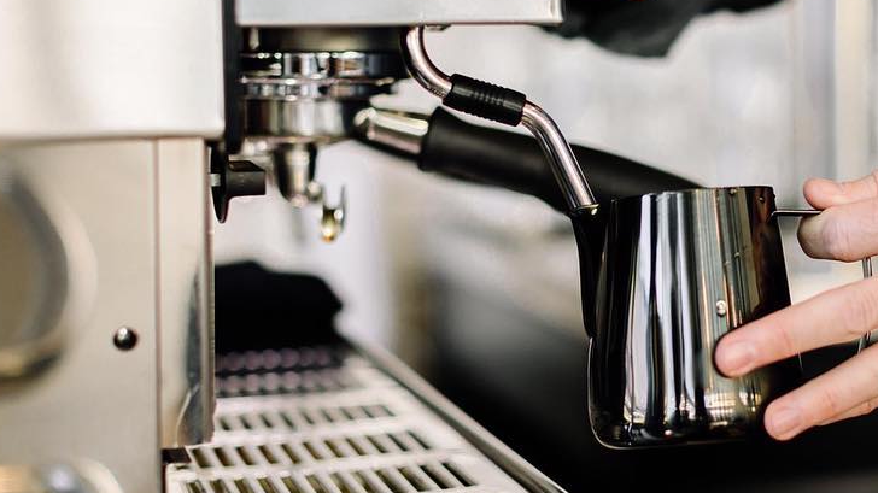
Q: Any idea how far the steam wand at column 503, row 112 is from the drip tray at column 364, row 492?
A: 0.163m
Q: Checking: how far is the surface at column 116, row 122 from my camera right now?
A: 0.687m
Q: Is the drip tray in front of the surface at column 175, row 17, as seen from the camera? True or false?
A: false
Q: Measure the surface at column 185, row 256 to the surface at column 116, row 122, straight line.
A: 0.059m
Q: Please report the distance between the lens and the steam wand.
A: 0.762m
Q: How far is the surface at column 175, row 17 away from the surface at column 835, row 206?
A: 0.253m
